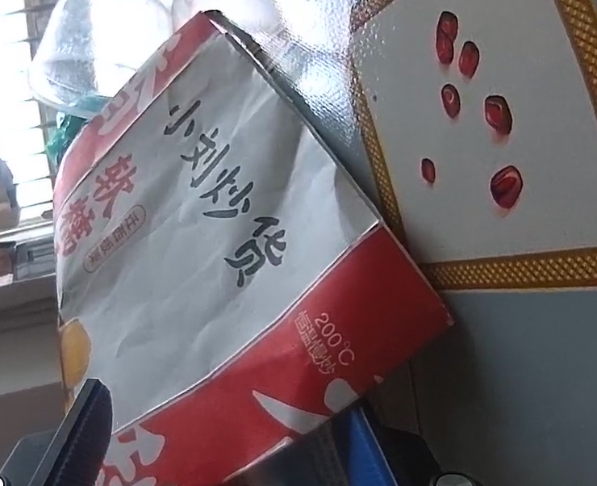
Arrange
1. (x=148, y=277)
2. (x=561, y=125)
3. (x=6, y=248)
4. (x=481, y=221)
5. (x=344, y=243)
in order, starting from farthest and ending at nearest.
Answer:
1. (x=6, y=248)
2. (x=148, y=277)
3. (x=344, y=243)
4. (x=481, y=221)
5. (x=561, y=125)

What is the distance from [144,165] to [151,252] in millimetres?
36

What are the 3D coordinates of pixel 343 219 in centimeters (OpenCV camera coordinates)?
(1.1, -0.5, 11.6)

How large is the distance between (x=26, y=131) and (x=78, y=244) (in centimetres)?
234.4

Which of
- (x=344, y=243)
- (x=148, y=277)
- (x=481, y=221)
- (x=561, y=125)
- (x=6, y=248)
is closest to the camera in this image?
(x=561, y=125)

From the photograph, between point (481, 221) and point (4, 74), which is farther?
point (4, 74)

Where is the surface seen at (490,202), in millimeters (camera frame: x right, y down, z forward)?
(35, -8, 86)

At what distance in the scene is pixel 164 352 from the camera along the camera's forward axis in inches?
5.40

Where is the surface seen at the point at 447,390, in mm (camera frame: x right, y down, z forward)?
(34, 32, 105)

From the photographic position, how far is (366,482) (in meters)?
0.09

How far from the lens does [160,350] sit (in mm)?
138

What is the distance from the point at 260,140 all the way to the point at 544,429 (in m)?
0.11

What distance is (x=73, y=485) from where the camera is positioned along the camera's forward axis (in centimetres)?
8.3

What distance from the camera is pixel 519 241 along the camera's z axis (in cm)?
8.1

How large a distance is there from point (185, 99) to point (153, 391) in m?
0.10

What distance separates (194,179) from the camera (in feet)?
0.51

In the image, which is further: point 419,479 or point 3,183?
point 3,183

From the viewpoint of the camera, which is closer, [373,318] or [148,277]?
[373,318]

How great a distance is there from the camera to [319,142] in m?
0.13

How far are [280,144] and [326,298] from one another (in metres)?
0.05

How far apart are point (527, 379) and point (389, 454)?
0.03m

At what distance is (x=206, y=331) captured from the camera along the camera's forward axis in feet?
0.43

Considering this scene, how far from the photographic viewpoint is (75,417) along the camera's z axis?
96 mm
